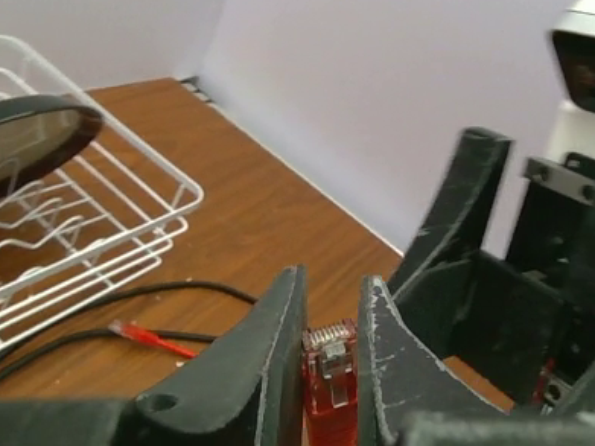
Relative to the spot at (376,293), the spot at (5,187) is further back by 18.6 in.
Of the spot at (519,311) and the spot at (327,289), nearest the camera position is the spot at (519,311).
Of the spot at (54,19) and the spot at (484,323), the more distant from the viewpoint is the spot at (54,19).
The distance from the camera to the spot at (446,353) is 10.0 in.
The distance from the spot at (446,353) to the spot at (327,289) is 18.6 in.
